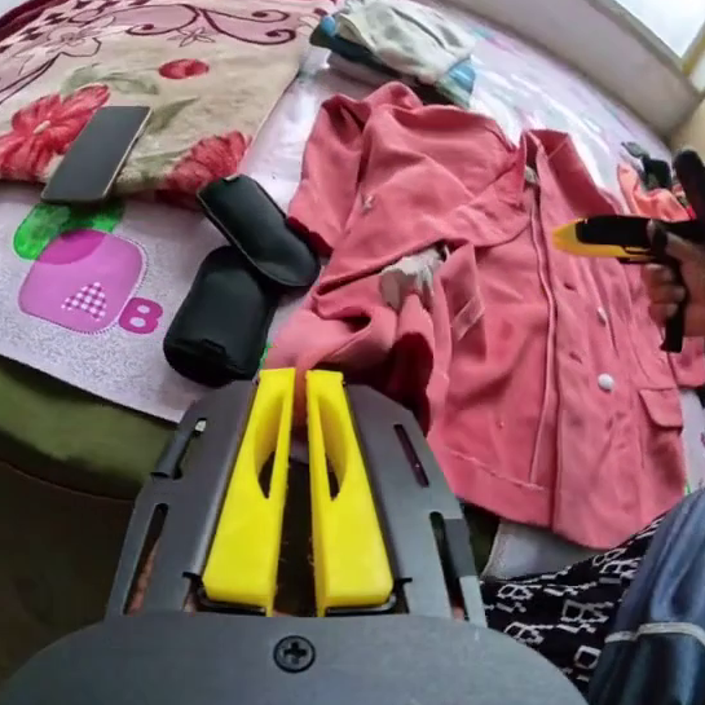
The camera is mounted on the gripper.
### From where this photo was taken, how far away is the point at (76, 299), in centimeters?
Approximately 30.1 centimeters

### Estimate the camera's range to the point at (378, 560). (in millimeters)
Approximately 66 millimeters

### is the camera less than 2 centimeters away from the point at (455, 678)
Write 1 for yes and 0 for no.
0

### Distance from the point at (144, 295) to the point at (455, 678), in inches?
Approximately 15.2 inches

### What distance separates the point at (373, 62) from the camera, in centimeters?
Approximately 55.6 centimeters

